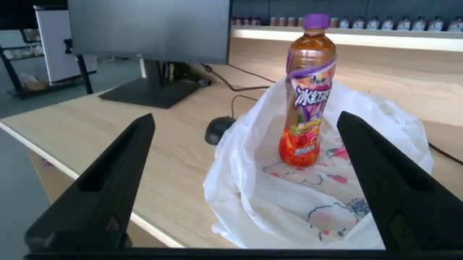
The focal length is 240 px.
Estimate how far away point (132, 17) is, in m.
0.606
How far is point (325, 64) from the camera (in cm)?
30.2
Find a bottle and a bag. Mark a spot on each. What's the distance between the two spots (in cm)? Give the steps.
Bottle: at (311, 63), depth ≈ 30.5 cm
Bag: at (285, 206), depth ≈ 29.7 cm
Offset across the image ≈ 18.3 cm
Depth offset = 30.5 - 29.7 = 0.8 cm
Distance = sqrt(offset across the image^2 + depth offset^2) = sqrt(18.3^2 + 0.8^2) = 18.3 cm
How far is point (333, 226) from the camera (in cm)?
26.9
